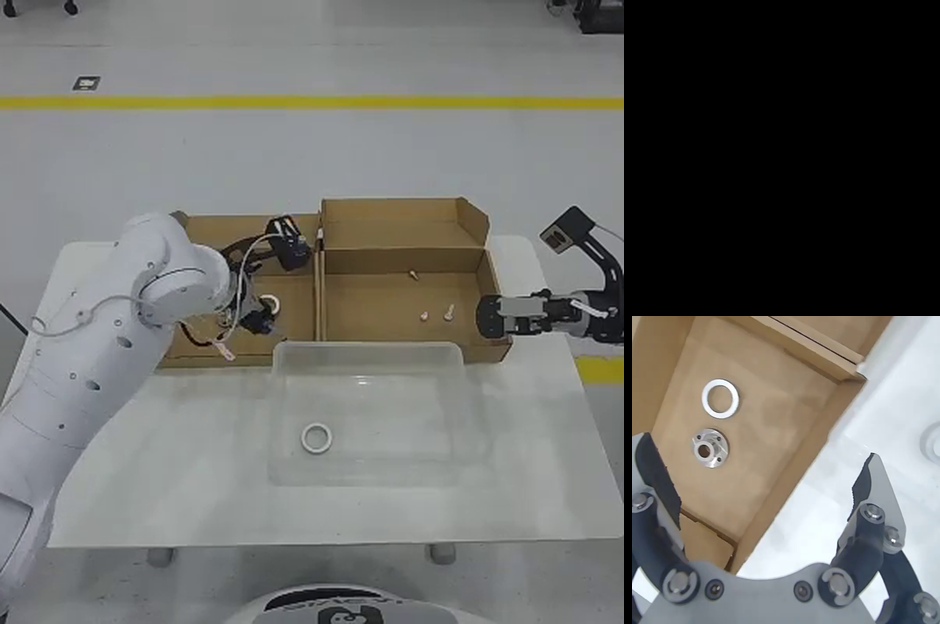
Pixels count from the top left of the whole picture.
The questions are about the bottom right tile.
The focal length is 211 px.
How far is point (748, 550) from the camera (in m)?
0.265
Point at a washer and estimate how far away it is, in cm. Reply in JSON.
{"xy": [720, 398], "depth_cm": 27.9}
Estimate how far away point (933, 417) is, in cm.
23.4
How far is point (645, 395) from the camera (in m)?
0.277
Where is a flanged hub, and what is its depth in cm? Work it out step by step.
Location: (709, 447)
Edge pixels: (701, 429), (719, 466)
Apparent size = √((719 − 701)² + (466 − 429)²) = 41 px
Actual size ≈ 5.7 cm
Distance = focal length × actual size / apparent size = 211 × 5.7 / 41 = 29.3 cm
